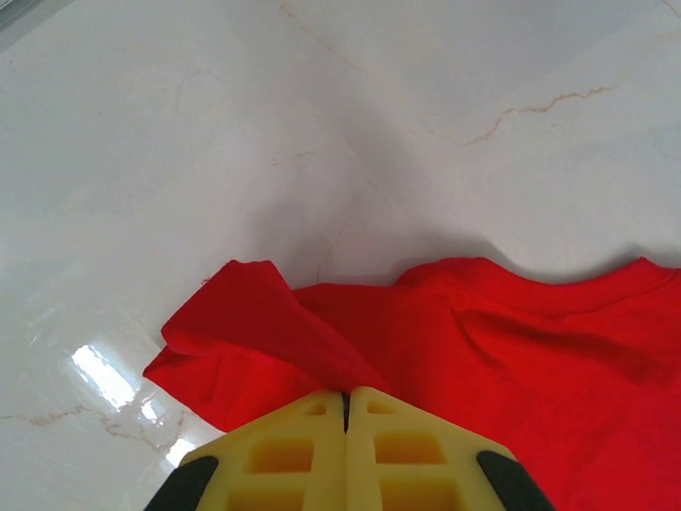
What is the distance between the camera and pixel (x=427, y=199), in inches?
Roughly 9.3 inches from the viewpoint.
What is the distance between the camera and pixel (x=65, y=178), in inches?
Roughly 8.2 inches from the viewpoint.
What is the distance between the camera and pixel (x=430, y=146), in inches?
Roughly 9.2 inches from the viewpoint.
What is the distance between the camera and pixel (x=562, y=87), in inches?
Roughly 9.5 inches from the viewpoint.
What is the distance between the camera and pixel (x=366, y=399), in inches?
Roughly 3.3 inches from the viewpoint.
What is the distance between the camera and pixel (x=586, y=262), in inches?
Roughly 9.9 inches from the viewpoint.
